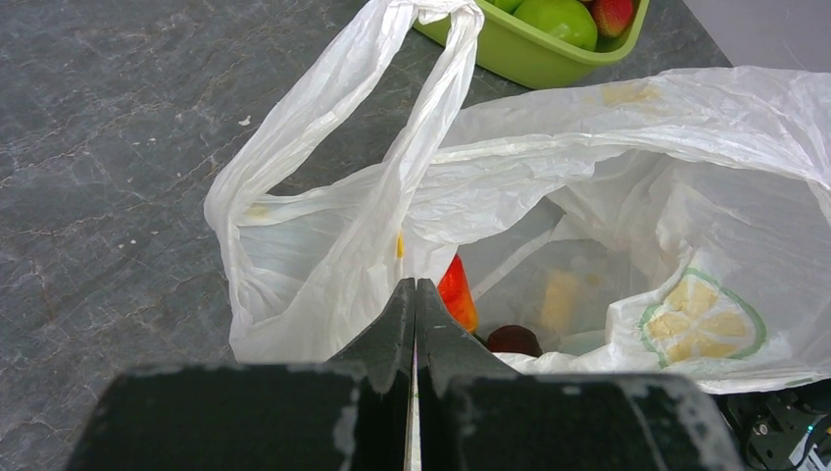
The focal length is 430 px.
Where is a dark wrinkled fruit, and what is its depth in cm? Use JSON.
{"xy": [512, 339], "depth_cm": 29.9}
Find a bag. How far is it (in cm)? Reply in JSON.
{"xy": [673, 279], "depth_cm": 22.2}
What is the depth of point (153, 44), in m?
0.327
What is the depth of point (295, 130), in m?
0.143
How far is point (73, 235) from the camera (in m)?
0.269
